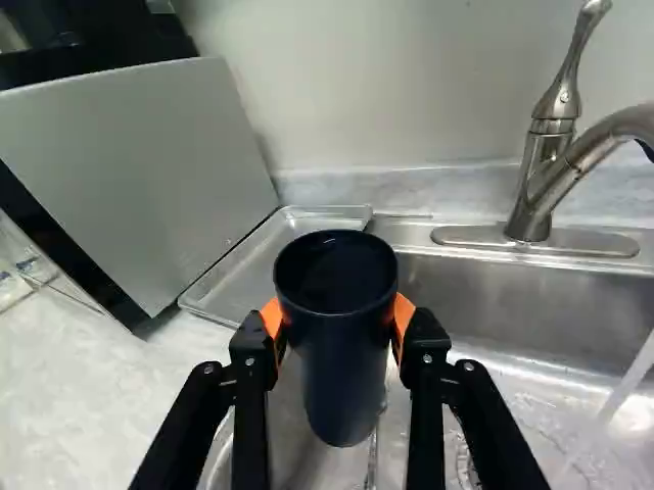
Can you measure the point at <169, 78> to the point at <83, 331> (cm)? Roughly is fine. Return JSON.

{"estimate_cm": 44}

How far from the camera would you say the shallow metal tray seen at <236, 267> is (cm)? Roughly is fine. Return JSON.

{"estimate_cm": 47}

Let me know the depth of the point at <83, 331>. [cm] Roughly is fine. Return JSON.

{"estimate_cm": 42}

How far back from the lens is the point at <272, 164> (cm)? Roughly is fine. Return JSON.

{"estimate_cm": 60}

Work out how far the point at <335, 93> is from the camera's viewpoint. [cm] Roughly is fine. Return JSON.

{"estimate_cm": 45}

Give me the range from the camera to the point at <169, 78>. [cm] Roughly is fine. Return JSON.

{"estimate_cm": 34}

